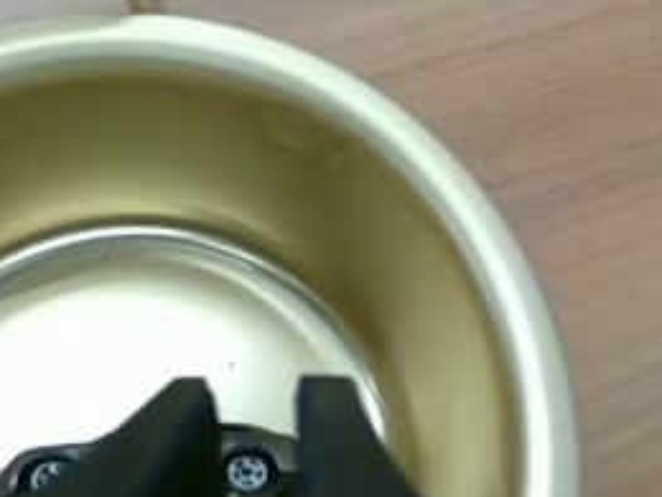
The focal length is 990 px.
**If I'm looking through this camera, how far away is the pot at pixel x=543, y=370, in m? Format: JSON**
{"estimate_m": 0.187}

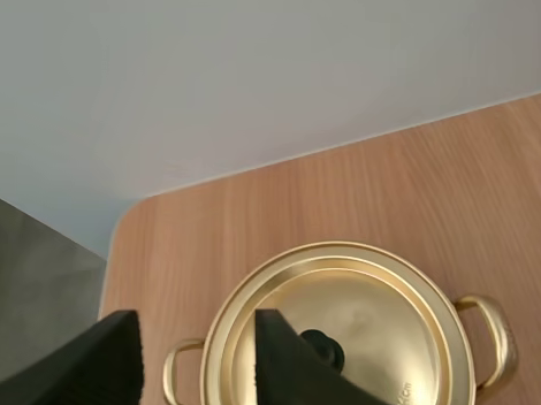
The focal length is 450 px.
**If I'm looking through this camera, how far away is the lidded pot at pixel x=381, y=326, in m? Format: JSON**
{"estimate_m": 0.292}

